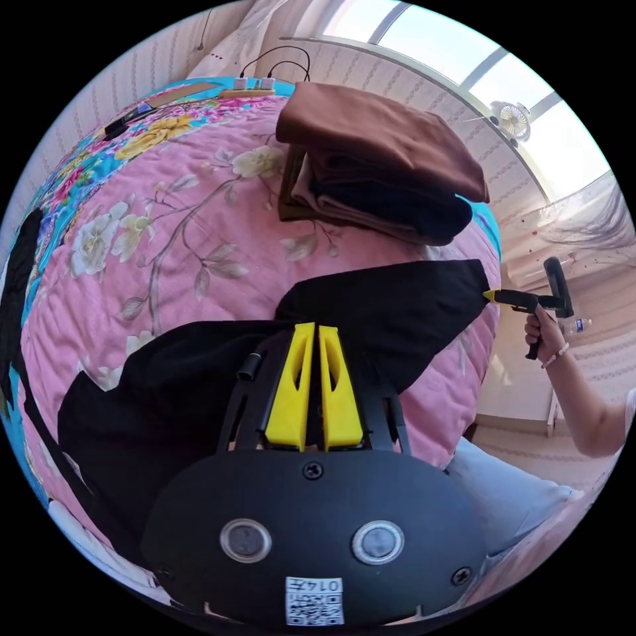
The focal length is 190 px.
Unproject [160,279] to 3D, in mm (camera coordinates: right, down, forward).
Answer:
(-181, -51, 161)

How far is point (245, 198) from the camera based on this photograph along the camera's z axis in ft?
0.67

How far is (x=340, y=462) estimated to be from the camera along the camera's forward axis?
1.90 inches

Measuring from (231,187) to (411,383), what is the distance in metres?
0.36

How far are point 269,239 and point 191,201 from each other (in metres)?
0.13

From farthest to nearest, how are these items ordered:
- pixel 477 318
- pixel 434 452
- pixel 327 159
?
pixel 477 318, pixel 434 452, pixel 327 159

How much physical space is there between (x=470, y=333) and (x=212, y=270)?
16.58 inches

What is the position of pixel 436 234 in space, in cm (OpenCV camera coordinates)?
(17.1, -13.3, 22.5)

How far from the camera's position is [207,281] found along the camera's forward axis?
0.18m

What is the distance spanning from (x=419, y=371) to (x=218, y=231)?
31.4cm

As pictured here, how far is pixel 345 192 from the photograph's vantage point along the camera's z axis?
20.8cm

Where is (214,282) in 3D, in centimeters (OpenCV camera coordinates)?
(-11.7, -4.7, 18.5)

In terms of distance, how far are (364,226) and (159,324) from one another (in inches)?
11.82

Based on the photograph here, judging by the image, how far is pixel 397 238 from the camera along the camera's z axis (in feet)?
0.89

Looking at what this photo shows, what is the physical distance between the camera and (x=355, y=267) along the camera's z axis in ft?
0.78

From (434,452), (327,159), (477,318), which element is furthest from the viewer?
(477,318)

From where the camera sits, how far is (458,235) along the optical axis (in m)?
0.34

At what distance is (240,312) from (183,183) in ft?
0.75

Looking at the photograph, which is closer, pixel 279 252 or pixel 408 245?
pixel 279 252

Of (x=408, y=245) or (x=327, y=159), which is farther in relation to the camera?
(x=408, y=245)

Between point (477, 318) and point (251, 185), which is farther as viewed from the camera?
point (477, 318)

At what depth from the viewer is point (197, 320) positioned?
6.76 inches

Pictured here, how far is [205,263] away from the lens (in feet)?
0.60
